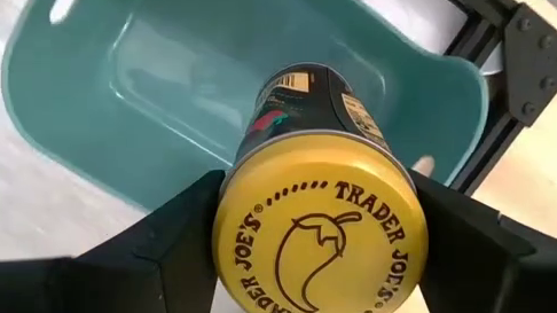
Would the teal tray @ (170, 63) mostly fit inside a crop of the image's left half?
yes
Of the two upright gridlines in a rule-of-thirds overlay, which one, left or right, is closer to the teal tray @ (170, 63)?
left
